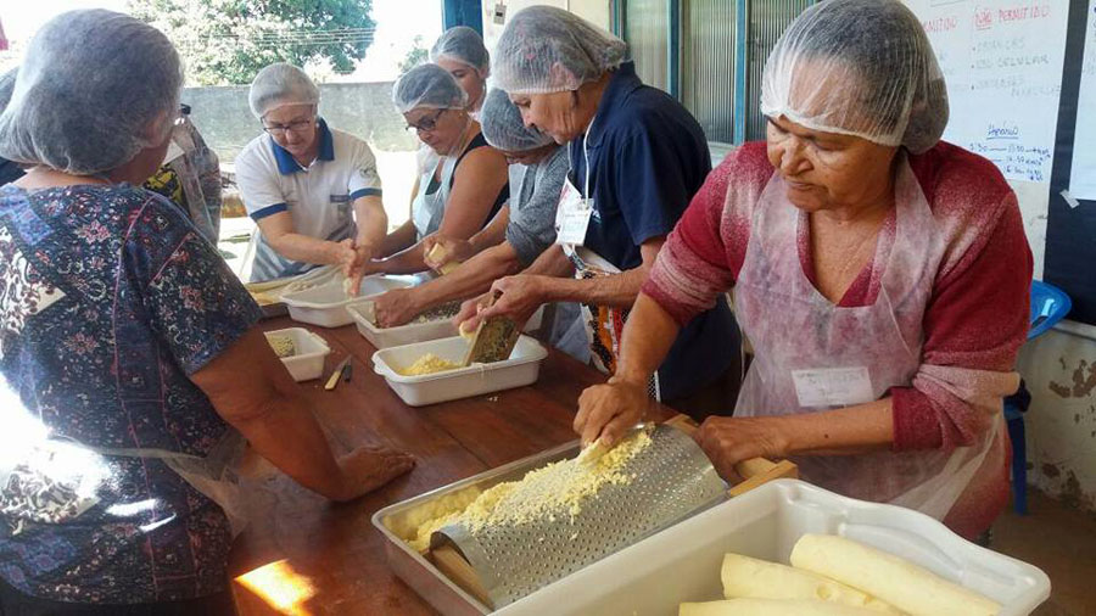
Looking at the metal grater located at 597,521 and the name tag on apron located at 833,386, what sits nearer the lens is the metal grater.
